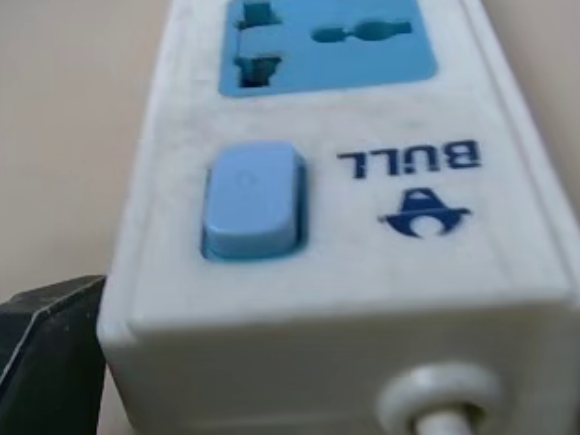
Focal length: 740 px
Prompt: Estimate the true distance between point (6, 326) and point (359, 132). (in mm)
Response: 50

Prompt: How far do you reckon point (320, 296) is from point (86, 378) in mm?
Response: 30

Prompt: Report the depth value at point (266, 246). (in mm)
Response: 82

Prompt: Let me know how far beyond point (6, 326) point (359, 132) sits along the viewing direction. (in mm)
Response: 23

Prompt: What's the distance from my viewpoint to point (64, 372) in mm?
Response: 79

